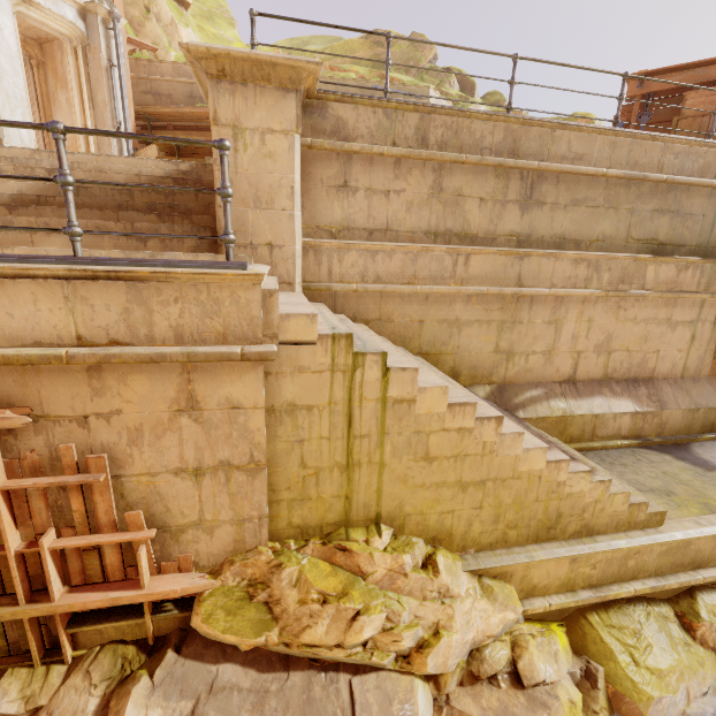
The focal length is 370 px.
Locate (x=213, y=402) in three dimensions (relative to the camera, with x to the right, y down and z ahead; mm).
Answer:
(-1343, 411, 3409)

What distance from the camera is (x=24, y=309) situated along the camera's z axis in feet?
9.52

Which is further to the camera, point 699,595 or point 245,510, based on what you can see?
point 699,595

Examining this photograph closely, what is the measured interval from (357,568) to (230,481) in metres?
1.66

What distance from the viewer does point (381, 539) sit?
4147 mm

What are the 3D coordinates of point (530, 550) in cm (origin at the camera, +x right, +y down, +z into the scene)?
(218, 245, 470)

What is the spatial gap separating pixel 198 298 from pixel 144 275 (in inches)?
17.3

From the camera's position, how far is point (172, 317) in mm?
3145

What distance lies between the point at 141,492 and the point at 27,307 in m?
1.86

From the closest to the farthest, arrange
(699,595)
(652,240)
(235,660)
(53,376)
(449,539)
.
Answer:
(53,376), (235,660), (449,539), (699,595), (652,240)

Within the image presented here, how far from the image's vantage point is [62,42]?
1073 centimetres

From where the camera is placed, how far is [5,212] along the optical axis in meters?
5.13

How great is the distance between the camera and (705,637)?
5.09 meters

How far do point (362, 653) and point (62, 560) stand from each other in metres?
3.07

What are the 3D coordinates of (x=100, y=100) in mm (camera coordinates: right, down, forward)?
(-7452, -7449, 10591)

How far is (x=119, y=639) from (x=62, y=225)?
516cm

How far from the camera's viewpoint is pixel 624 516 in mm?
5048

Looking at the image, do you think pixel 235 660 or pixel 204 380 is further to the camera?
pixel 235 660

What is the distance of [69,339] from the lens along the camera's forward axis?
119 inches

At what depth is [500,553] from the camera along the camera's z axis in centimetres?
464

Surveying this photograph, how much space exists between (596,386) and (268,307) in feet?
23.7

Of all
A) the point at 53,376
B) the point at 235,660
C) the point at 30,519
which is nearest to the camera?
the point at 53,376

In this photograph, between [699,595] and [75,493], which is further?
[699,595]
